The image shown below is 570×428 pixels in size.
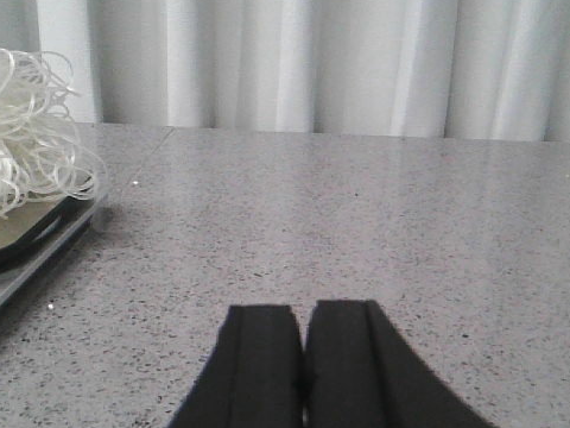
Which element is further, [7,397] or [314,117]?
[314,117]

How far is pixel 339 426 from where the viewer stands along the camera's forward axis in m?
0.078

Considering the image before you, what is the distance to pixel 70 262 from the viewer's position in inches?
14.70

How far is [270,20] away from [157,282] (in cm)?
42.2

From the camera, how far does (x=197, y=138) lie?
2.146 ft

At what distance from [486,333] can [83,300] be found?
0.222 m

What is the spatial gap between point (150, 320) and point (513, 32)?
1.808 feet

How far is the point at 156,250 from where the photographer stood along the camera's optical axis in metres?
0.394

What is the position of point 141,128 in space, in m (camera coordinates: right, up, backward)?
(-0.167, 0.099, -0.681)

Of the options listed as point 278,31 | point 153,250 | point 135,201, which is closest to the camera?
point 153,250

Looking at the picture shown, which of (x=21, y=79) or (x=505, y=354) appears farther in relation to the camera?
(x=21, y=79)

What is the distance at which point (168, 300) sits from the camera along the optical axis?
0.336 meters

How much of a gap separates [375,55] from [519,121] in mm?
190

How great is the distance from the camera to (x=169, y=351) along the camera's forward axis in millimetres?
293

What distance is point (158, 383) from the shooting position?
0.271m

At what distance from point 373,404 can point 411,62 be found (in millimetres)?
640

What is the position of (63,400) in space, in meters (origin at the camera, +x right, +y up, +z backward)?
(-0.096, -0.080, -0.259)

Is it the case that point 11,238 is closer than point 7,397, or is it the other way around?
point 7,397

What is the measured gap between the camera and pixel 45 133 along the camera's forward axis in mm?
360

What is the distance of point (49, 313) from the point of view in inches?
12.60

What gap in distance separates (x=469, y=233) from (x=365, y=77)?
325 mm

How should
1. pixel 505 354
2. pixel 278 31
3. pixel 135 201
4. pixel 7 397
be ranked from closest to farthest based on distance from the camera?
pixel 7 397
pixel 505 354
pixel 135 201
pixel 278 31

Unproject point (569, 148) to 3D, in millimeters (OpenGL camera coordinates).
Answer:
(329, 77, -677)
